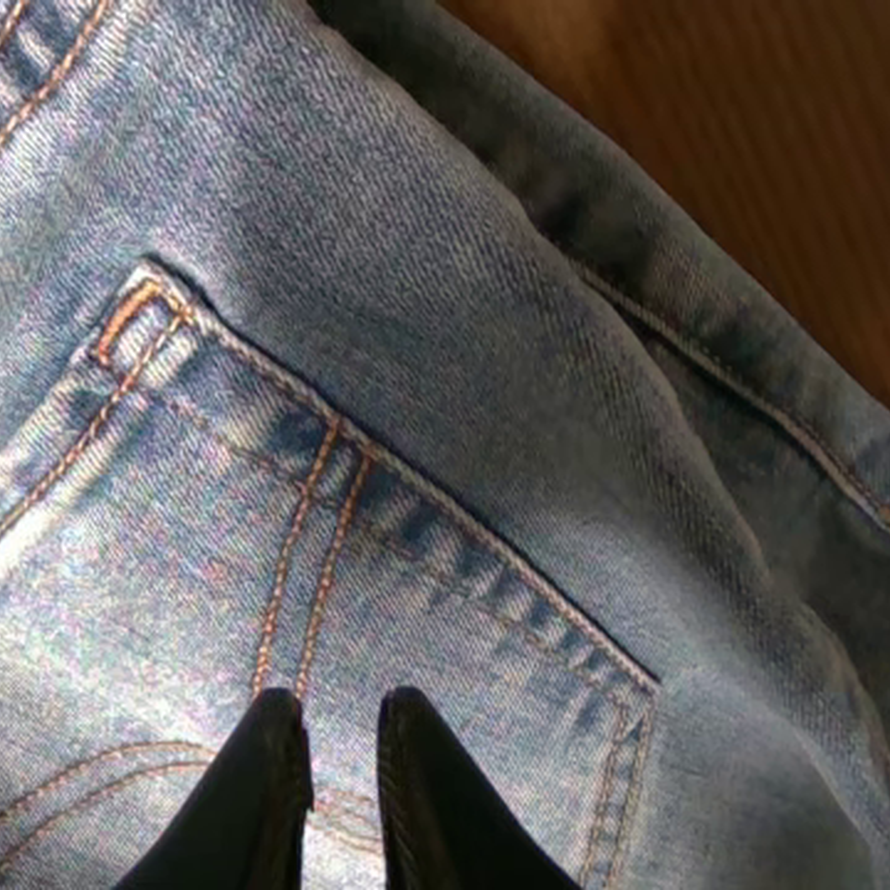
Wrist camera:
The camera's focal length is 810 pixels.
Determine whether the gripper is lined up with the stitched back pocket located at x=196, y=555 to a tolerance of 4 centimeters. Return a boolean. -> True
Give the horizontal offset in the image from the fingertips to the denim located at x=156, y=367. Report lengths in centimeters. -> 2 centimeters left.
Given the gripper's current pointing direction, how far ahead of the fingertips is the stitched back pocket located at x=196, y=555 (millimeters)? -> 26 millimeters.
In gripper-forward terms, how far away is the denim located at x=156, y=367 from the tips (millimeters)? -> About 24 millimeters.
